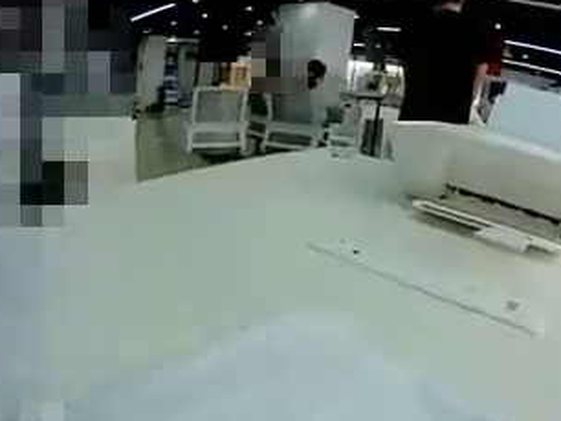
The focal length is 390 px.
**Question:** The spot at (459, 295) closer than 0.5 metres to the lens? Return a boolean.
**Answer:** true

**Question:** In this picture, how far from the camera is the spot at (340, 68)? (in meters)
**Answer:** 5.592 metres

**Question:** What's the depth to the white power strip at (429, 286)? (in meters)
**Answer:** 0.383 metres

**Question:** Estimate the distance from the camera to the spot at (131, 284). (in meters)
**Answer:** 0.386 metres

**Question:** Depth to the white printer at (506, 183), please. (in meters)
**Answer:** 0.568 metres

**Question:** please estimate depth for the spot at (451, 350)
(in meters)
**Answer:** 0.280 metres

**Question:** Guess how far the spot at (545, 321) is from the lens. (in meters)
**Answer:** 0.312 metres

